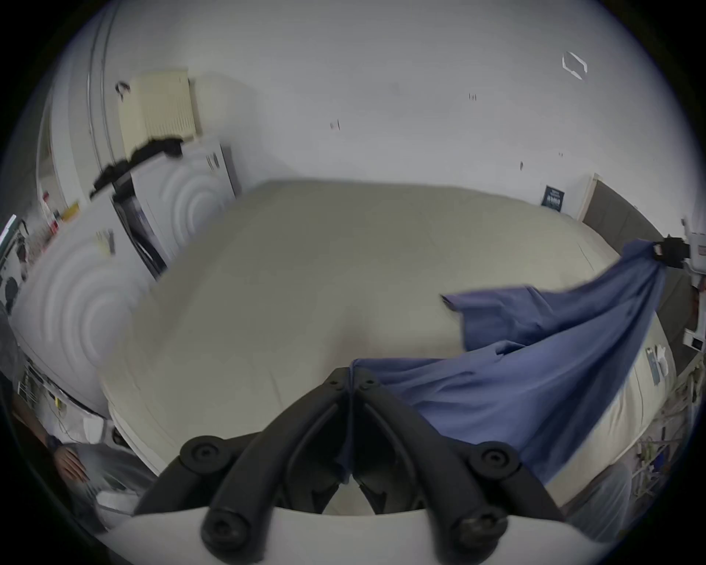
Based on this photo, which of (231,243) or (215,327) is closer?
(215,327)

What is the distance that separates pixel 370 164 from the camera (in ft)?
3.042

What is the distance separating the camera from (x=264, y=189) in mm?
890

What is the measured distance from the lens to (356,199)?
73.7 centimetres

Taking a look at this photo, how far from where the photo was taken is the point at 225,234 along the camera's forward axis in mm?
606

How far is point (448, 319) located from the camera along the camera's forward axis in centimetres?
34.7

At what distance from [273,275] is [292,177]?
81.1 centimetres

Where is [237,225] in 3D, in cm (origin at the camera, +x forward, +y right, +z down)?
(64.2, -40.5, -20.4)

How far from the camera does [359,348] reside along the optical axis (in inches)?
12.64

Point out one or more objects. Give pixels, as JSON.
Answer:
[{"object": "shirt", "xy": [535, 374]}]

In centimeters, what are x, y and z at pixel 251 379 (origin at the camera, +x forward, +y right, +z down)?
(28.9, -16.5, 15.4)

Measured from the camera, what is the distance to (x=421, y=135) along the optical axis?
2.570 ft

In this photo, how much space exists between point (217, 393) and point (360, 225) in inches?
21.01

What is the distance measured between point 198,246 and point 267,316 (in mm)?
455

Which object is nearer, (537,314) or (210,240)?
(537,314)

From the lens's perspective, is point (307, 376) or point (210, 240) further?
point (210, 240)

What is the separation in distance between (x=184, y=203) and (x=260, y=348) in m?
0.781

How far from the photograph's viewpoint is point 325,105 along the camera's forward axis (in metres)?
0.733
